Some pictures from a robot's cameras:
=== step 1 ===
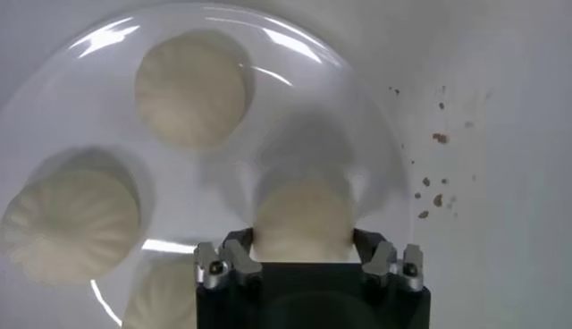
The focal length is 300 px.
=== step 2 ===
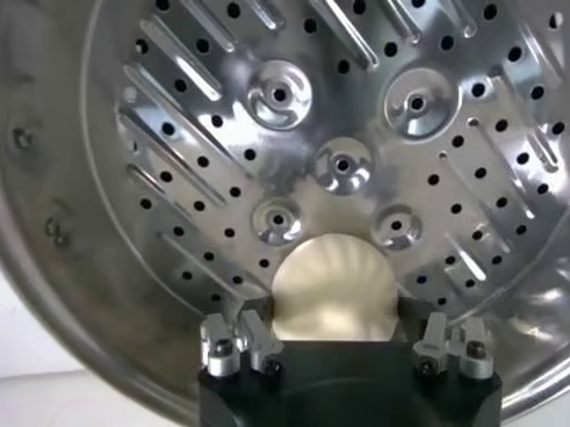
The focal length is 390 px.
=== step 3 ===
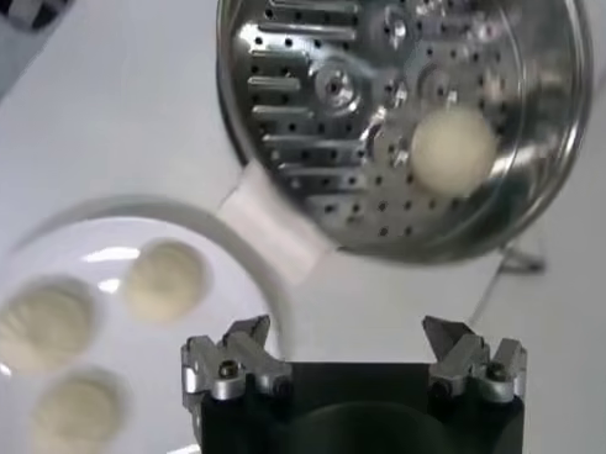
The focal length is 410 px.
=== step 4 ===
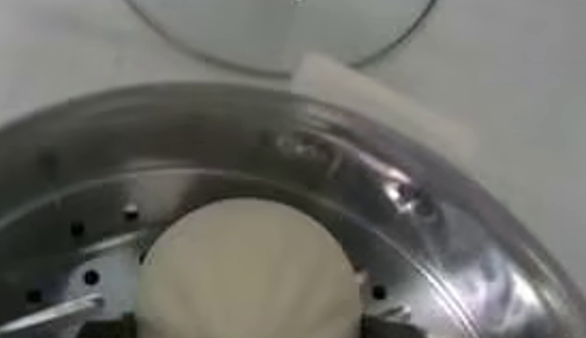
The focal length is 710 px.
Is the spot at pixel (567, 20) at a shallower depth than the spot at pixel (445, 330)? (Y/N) N
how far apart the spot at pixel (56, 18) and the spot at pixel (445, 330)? 344 millimetres
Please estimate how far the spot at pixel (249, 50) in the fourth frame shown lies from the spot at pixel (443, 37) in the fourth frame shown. 147 millimetres
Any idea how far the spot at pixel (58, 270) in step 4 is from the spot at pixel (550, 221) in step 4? 345 millimetres
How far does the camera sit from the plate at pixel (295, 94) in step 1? 241 millimetres
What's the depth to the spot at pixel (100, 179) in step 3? 448 millimetres
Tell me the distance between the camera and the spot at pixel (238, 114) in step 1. 223 millimetres
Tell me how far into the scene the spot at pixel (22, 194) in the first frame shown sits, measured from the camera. 185 millimetres
